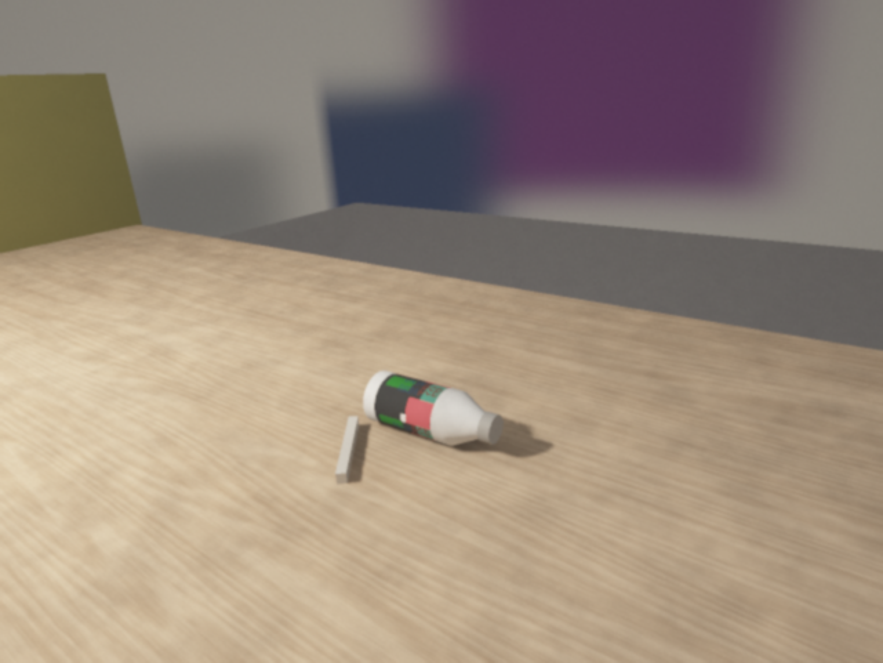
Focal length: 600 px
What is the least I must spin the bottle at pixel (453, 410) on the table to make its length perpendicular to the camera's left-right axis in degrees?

55°

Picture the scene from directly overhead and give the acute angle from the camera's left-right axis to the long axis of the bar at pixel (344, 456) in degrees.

89°

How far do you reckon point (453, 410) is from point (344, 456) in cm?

11.6 centimetres

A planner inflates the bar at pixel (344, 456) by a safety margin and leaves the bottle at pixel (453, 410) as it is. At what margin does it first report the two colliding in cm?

1.1 centimetres

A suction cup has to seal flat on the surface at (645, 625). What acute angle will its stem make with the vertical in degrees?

0°

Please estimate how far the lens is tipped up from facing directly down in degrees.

68°

